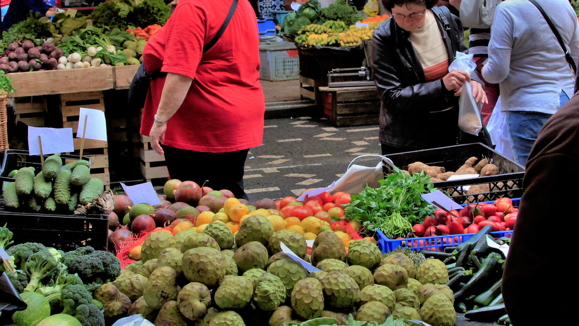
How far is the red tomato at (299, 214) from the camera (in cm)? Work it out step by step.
Endpoints: (282, 214), (313, 212)
Physical size: about 15.6 cm
Apparent size = sqrt((313 - 282)^2 + (214 - 212)^2) = 31 px
Focal length: about 800 px
Depth = focal length * physical size / apparent size = 800 * 15.6 / 31 = 402.6 cm
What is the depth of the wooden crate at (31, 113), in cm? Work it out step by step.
Endpoints: (13, 111), (46, 111)
Physical size: about 31.3 cm
Apparent size = 46 - 13 = 33 px
Depth = focal length * physical size / apparent size = 800 * 31.3 / 33 = 758.8 cm
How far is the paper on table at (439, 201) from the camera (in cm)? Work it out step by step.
Endpoints: (426, 193), (460, 209)
Physical size: about 17.8 cm
Apparent size = sqrt((460 - 426)^2 + (209 - 193)^2) = 38 px
Depth = focal length * physical size / apparent size = 800 * 17.8 / 38 = 374.7 cm
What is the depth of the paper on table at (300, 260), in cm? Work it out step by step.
Endpoints: (279, 244), (317, 271)
Physical size: about 17.7 cm
Apparent size = sqrt((317 - 279)^2 + (271 - 244)^2) = 47 px
Depth = focal length * physical size / apparent size = 800 * 17.7 / 47 = 301.3 cm
